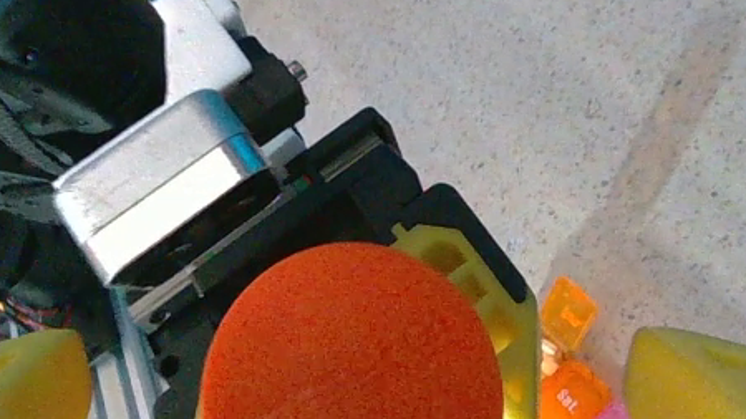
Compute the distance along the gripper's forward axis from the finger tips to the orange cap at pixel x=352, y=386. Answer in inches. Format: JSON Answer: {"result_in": 0.2}
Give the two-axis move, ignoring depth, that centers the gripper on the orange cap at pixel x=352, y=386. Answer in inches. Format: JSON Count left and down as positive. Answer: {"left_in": 0.0, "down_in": 0.4}
